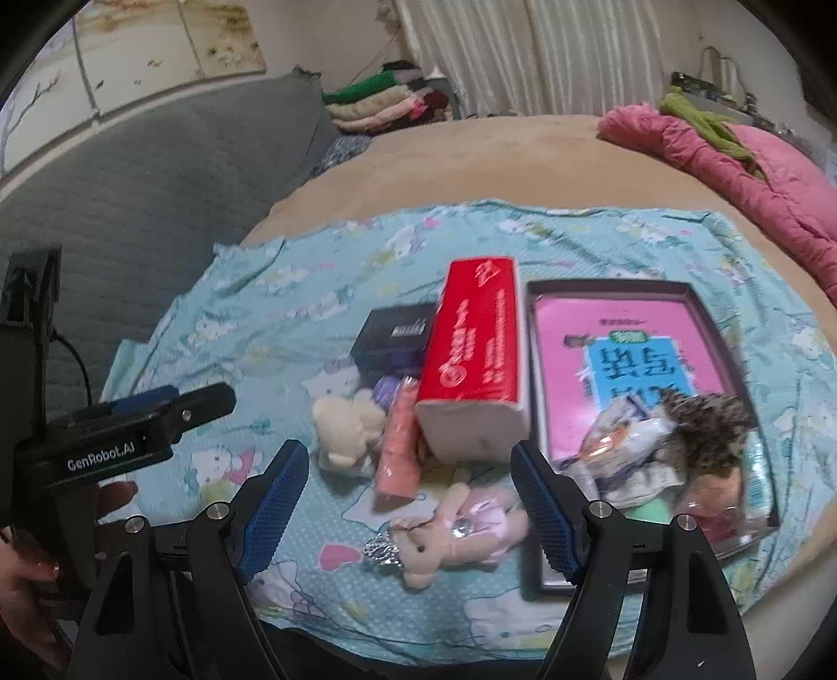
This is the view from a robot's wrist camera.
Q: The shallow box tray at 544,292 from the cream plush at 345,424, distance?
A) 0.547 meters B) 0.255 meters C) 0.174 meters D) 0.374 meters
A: B) 0.255 meters
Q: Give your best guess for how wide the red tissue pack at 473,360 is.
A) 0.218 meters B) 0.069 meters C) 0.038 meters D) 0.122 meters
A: B) 0.069 meters
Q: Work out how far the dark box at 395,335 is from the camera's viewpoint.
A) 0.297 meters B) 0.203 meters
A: A) 0.297 meters
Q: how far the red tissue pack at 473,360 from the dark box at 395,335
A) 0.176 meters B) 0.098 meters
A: B) 0.098 meters
